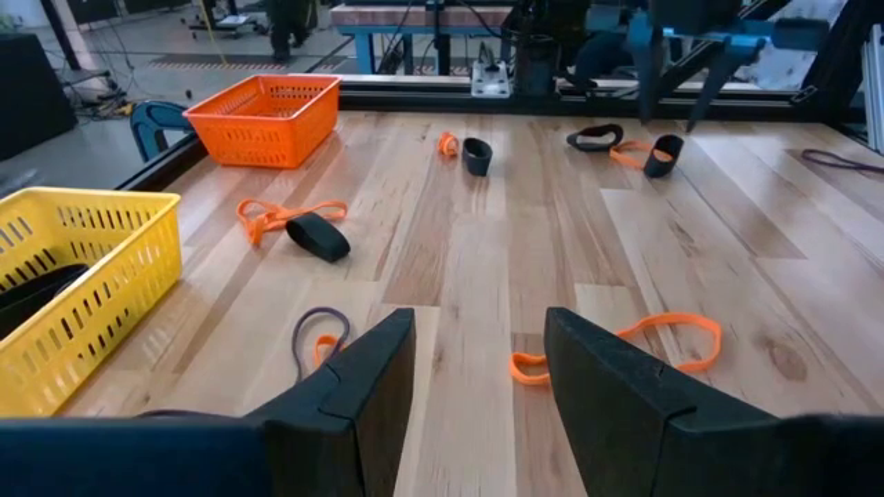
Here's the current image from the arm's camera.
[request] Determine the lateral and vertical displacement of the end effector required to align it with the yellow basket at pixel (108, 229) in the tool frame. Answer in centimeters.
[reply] left 24.0 cm, down 3.3 cm
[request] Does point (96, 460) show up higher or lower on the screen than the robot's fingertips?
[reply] lower
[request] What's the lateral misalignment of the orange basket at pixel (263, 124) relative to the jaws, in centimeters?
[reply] left 18.4 cm
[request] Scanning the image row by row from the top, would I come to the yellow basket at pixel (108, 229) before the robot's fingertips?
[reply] yes
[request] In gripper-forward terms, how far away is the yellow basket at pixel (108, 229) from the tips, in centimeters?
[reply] 19.1 cm
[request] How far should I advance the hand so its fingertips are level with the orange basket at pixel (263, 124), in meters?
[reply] 0.341 m
